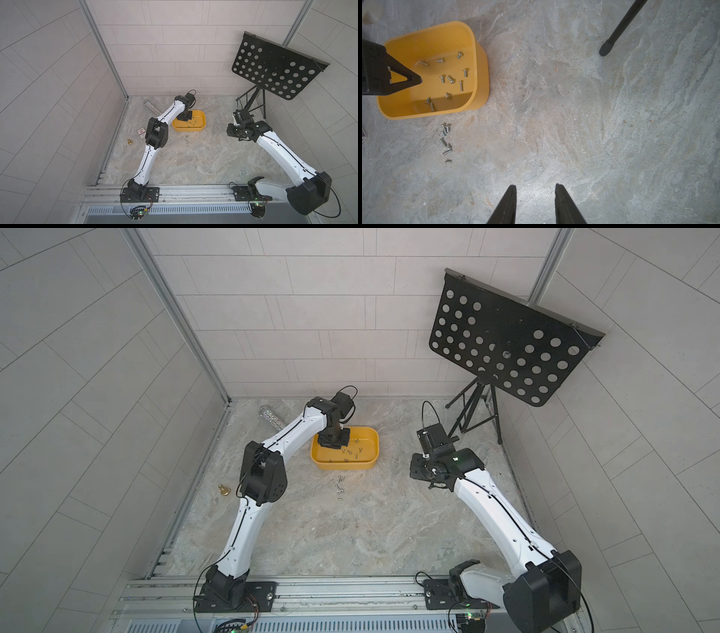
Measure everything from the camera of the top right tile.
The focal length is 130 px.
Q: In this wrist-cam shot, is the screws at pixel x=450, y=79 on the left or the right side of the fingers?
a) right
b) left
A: b
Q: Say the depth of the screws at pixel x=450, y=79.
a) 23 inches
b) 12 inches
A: b
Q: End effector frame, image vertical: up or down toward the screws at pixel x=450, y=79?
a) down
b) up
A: b
